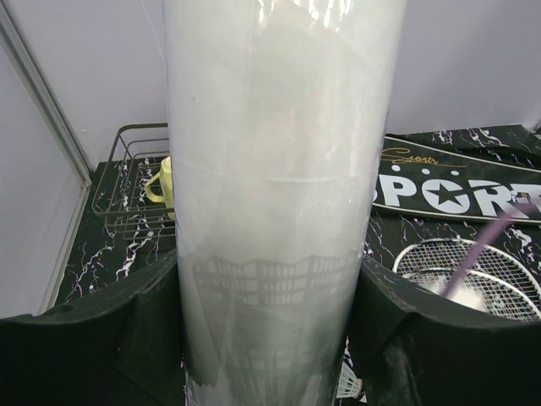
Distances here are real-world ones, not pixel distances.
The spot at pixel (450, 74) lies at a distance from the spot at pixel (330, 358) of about 82.8 cm.
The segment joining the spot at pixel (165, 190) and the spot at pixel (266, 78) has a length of 54.0 cm.
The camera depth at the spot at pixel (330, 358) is 10.6 cm.
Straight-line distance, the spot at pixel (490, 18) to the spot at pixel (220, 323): 84.7 cm.
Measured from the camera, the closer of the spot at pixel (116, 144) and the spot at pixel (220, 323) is the spot at pixel (220, 323).
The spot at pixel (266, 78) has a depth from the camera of 6.8 cm.
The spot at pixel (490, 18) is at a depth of 66.6 cm.
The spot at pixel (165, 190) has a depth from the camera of 57.6 cm.
